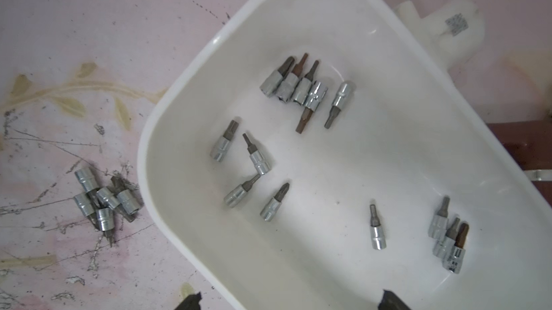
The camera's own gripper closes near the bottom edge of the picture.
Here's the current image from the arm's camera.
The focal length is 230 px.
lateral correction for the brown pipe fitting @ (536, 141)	right
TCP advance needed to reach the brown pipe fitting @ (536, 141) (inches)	3.6
